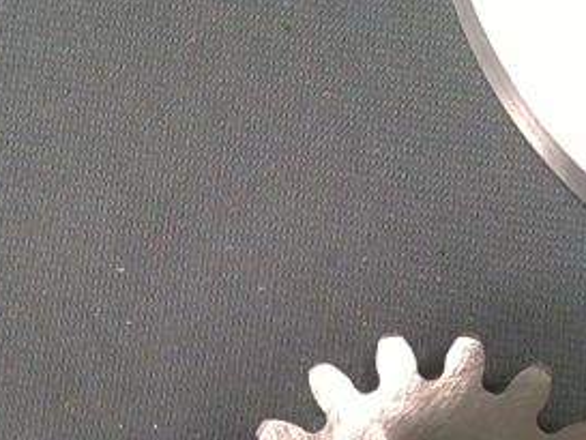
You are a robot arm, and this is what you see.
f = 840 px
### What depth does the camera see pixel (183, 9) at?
Around 123 millimetres.

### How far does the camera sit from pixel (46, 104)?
Estimated at 120 millimetres.

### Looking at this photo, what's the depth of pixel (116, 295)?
Roughly 113 millimetres from the viewpoint.

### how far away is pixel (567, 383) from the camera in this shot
That's 109 millimetres.

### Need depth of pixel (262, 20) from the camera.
Its depth is about 122 millimetres.

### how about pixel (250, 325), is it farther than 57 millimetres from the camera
Yes

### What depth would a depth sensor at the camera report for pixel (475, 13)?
It's about 115 millimetres away.

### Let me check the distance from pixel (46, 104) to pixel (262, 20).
33 millimetres

